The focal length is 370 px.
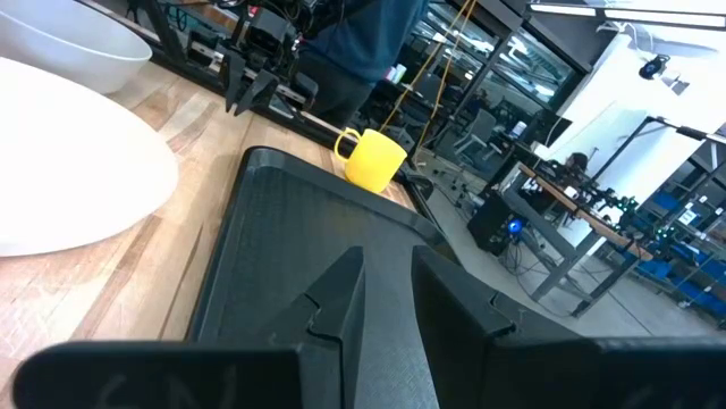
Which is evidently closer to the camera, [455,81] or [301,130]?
[301,130]

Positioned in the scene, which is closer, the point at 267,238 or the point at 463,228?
the point at 267,238

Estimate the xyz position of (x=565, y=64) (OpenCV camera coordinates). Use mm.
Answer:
(2515, -1688, 4490)

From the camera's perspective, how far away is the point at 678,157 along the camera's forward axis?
341.4cm

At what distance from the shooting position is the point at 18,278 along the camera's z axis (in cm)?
22.3

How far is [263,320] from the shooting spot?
0.956 feet

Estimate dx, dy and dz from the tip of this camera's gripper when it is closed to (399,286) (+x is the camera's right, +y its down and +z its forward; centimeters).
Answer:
(3.8, 8.3, 34.0)

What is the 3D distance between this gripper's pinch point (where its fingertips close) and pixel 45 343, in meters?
0.213

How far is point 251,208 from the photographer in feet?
1.372

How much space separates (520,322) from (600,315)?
3.963 metres

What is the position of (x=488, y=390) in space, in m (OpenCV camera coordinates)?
(0.021, 0.031, 0.061)

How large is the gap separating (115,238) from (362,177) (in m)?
0.413

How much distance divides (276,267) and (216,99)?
423 mm

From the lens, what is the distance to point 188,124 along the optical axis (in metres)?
0.515

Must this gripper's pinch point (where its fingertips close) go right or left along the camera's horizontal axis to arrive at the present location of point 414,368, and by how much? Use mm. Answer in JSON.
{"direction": "right", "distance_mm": 39}

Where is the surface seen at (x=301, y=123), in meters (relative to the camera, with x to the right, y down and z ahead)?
(-0.116, -0.157, 0.734)

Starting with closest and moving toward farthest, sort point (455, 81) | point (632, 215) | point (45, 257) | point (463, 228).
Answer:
point (45, 257), point (632, 215), point (463, 228), point (455, 81)

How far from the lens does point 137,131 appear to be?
1.295ft

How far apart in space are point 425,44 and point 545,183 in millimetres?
2080

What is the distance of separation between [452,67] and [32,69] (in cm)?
438.5

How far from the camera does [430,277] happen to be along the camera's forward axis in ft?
0.289

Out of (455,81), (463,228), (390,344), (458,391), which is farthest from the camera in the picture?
(455,81)

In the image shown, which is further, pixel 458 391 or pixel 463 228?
pixel 463 228

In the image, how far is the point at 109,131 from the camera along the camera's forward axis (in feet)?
1.268

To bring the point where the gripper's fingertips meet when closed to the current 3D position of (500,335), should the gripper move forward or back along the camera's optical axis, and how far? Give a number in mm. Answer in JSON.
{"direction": "back", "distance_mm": 49}

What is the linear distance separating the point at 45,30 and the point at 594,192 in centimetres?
338.6

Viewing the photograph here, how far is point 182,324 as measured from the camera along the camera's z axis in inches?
10.07
